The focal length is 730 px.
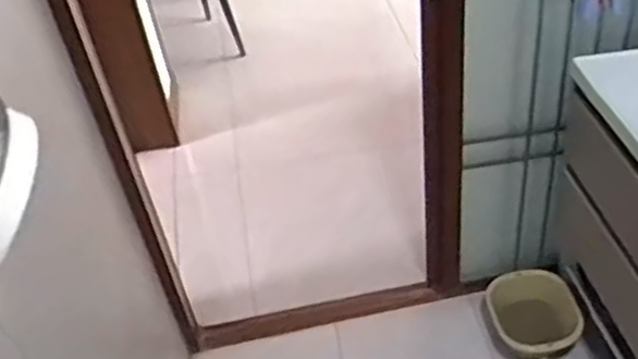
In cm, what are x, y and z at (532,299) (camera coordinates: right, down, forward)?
(56.7, 31.9, 185.6)

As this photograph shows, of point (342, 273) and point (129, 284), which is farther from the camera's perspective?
point (342, 273)

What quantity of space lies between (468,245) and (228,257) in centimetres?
98.6

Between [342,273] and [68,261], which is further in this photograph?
[342,273]

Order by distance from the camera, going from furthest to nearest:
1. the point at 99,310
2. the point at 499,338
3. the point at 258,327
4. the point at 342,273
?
the point at 342,273 > the point at 258,327 > the point at 499,338 > the point at 99,310

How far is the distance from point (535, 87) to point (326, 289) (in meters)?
1.199

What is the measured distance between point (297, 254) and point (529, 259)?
3.059ft

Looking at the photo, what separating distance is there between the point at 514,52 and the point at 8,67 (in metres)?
1.002

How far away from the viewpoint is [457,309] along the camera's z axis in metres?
1.900

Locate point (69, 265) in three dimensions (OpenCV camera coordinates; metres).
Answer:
(-0.477, 0.178, 1.578)

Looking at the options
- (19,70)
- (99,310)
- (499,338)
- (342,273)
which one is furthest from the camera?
(342,273)

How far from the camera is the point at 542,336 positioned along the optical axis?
1803 mm

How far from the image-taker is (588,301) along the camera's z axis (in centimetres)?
177.5

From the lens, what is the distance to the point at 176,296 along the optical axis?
1956 millimetres

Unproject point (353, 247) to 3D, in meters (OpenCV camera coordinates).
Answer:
(0.125, 0.240, 2.583)

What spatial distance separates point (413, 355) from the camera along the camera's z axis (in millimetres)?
1907

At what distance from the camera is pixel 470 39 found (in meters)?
1.684

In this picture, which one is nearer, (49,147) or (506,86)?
(49,147)

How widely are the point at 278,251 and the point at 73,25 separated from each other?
130.4 cm

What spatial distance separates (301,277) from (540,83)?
125.7 centimetres

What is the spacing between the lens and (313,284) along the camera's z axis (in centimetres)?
262.1

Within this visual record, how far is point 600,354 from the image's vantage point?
176.1 centimetres

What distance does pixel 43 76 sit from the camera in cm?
150.2
